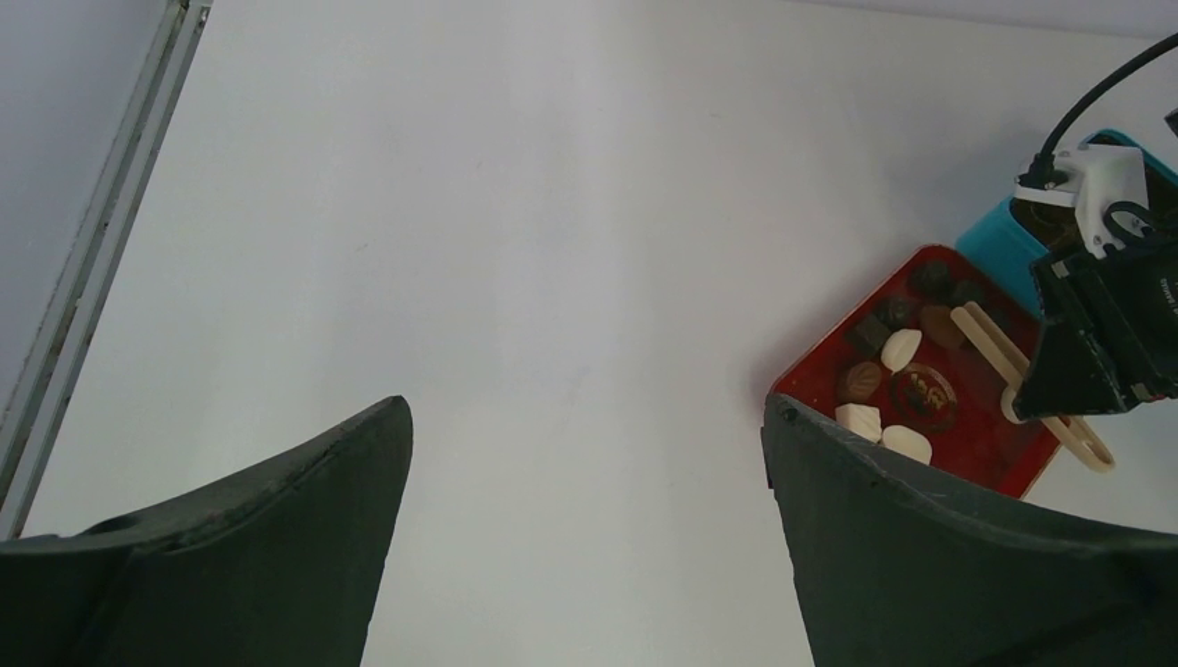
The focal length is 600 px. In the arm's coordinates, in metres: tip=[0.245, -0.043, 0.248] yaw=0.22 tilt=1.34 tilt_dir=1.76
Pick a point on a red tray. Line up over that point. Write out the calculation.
Red tray: at (995, 452)
Where the gripper would land: (538, 538)
Offset right in the picture ≈ 0.329 m
Offset up in the picture ≈ 0.064 m
Picture right, in the arm's axes = (cos(yaw), sin(yaw)) = (cos(0.22), sin(0.22)) = (0.976, 0.218)
Picture up, in the arm's axes = (-sin(yaw), cos(yaw)) = (-0.218, 0.976)
Move = offset right * picture right + offset up * picture up = 0.329 * (0.976, 0.218) + 0.064 * (-0.218, 0.976) = (0.307, 0.134) m
New position = tip + move = (0.245, -0.043) + (0.307, 0.134) = (0.552, 0.091) m
Length of the move = sqrt(0.307^2 + 0.134^2) = 0.335 m
Lined up before the move (within 0.02 m)? 0.335 >= 0.02, so no
